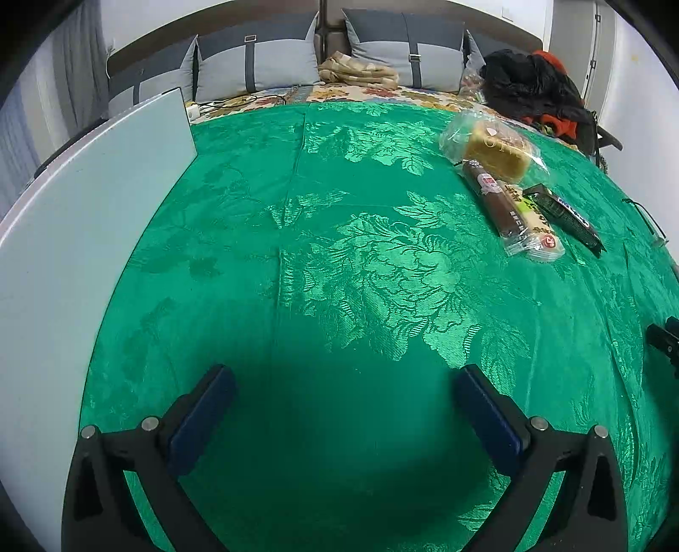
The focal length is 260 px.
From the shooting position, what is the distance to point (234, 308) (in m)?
0.132

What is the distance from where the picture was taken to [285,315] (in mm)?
130

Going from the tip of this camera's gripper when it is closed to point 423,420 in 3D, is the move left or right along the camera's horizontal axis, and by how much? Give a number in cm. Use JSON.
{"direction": "right", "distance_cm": 3.5}

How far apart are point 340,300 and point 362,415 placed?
2.34 inches

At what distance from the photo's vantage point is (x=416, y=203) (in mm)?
187

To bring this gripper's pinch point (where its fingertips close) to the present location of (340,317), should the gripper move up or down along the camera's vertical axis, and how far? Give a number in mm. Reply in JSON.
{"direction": "up", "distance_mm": 22}

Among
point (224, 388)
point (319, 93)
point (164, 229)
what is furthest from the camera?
point (319, 93)

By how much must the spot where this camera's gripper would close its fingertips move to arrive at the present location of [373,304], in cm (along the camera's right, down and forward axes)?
(1.6, -2.8, 0.4)

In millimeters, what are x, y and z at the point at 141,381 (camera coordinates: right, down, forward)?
(-108, 48, 104)

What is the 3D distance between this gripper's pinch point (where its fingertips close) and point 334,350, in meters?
0.014

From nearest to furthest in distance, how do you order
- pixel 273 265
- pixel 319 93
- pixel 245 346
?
pixel 245 346, pixel 273 265, pixel 319 93

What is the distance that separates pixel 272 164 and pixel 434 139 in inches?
8.03

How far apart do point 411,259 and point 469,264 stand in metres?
0.039

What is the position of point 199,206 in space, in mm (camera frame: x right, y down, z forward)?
(-122, -72, 190)

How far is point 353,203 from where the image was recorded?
0.606 ft

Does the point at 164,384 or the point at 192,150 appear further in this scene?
the point at 192,150

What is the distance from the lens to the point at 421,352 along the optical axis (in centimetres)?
11.9

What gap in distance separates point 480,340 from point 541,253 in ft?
0.306

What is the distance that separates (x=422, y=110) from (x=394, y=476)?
495mm

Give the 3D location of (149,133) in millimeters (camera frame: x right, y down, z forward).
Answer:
(-188, -153, 165)

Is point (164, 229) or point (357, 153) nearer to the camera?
point (164, 229)

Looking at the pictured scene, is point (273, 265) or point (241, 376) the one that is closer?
point (241, 376)

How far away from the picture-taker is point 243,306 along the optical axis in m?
0.132

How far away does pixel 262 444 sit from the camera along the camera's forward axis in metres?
0.093

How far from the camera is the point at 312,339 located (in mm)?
122

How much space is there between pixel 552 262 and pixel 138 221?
0.343 metres

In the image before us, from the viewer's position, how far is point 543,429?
0.055 metres
